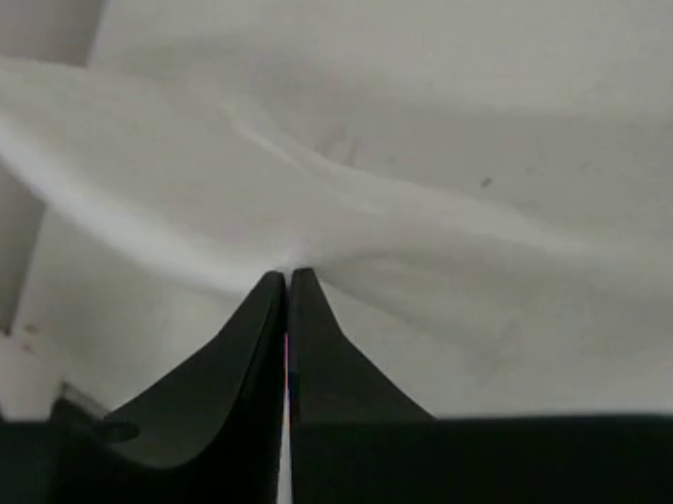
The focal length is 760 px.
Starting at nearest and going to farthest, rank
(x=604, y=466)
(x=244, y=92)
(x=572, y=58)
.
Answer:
(x=604, y=466), (x=572, y=58), (x=244, y=92)

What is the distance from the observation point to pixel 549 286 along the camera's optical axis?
1.156 feet

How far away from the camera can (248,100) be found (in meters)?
0.55

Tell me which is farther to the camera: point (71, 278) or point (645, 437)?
point (71, 278)

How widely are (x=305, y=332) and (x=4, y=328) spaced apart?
80.4 cm

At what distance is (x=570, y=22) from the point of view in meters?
0.37

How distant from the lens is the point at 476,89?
0.40m

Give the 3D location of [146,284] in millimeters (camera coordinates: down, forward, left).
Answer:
(26, 605, 152)

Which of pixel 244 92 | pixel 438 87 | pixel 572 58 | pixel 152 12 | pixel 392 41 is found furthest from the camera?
pixel 152 12

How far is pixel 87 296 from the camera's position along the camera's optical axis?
26.32 inches

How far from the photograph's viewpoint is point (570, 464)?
0.110 ft

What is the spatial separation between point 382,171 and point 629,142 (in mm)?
148

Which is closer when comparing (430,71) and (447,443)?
(447,443)

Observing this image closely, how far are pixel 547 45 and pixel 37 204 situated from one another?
63.5cm

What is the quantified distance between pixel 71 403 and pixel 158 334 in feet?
0.44

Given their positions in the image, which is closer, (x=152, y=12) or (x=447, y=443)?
(x=447, y=443)

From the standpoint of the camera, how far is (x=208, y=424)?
3.09 inches

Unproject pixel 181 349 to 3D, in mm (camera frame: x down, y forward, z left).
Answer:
(70, 552, 113)

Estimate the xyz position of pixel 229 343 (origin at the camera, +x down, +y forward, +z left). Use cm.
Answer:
(1.3, 10.7, 1.5)

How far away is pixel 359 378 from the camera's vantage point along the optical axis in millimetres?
93

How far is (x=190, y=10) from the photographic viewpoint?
644 millimetres

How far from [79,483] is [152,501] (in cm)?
1.1
